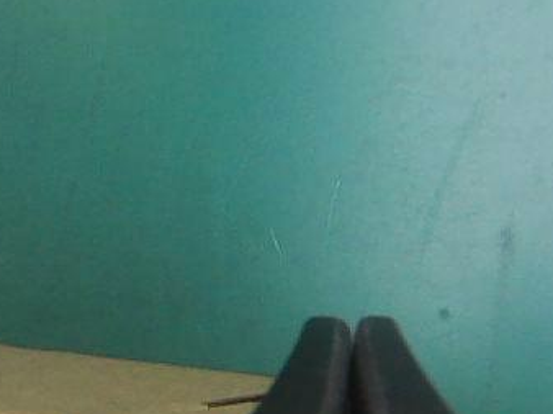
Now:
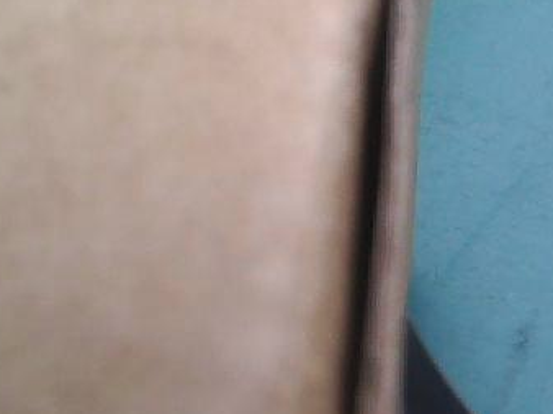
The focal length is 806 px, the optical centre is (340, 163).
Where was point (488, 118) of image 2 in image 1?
[435, 69]
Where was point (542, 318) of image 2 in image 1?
[517, 219]
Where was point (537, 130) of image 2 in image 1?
[477, 67]
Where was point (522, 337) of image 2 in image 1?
[506, 238]
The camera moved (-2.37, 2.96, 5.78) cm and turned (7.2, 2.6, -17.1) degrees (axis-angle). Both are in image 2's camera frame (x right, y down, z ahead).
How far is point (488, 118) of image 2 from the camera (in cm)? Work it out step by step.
In image 1: (435, 69)
Lens distortion: small
With the camera's turn undone = (435, 69) rotated by (-7.2, -2.6, 17.1) degrees = (406, 196)
Shift in x = 406 − 488 = -82 px
Pixels from centre = 406 − 340 = 66 px
Depth = (focal length × move right − pixels from centre × move ahead) ÷ shift = (806 × (-2.37) − 66 × 5.78) ÷ (-82) = (-1910.22 − 381.48) ÷ (-82) = -2291.7 ÷ (-82) = 27.9 cm
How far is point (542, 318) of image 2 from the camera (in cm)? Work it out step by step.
In image 1: (517, 219)
Lens distortion: small
With the camera's turn undone = (517, 219) rotated by (-7.2, -2.6, 17.1) degrees = (443, 365)
Shift in x = 443 − 542 = -99 px
Pixels from centre = 443 − 340 = 103 px
Depth = (focal length × move right − pixels from centre × move ahead) ÷ shift = (806 × (-2.37) − 103 × 5.78) ÷ (-99) = (-1910.22 − 595.34) ÷ (-99) = -2505.56 ÷ (-99) = 25.3 cm
